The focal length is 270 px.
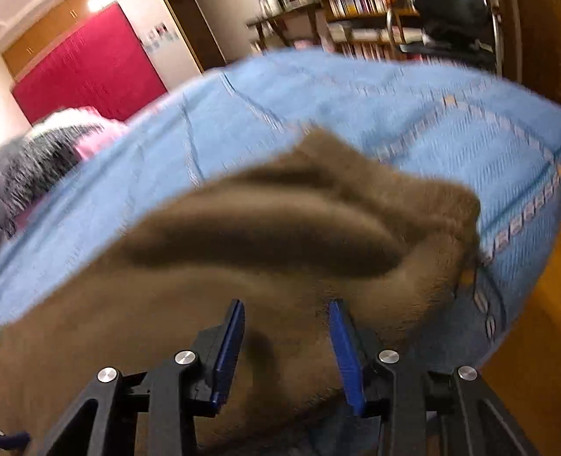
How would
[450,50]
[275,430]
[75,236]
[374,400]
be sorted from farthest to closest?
[450,50], [75,236], [275,430], [374,400]

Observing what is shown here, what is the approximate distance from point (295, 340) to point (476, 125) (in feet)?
0.69

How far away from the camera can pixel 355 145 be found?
0.707 feet

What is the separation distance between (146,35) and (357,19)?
280.8 cm

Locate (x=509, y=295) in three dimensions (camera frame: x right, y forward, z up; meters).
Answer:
(0.116, 0.096, -0.033)

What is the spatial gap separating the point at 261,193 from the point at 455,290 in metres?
0.12

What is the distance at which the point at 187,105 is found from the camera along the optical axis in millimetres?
595

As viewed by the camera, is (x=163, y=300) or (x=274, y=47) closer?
(x=163, y=300)

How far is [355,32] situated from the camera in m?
1.79

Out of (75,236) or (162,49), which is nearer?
(75,236)

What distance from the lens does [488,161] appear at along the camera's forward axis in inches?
5.46

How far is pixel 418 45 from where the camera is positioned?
91.2 centimetres

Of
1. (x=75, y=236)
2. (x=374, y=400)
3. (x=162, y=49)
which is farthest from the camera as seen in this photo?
(x=162, y=49)

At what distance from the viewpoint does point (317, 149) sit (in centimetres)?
16.2

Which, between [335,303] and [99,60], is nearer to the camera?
[335,303]

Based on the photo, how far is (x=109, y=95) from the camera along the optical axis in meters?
2.58

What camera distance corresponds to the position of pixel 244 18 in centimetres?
319.1

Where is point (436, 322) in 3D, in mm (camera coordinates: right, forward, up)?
(73, 105, -44)

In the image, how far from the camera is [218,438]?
90 mm

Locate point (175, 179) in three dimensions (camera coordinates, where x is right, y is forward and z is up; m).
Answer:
(-0.143, 0.342, 0.068)

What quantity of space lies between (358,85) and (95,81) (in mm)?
3607

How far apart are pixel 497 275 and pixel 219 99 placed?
0.60 meters

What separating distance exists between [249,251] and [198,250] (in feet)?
0.12
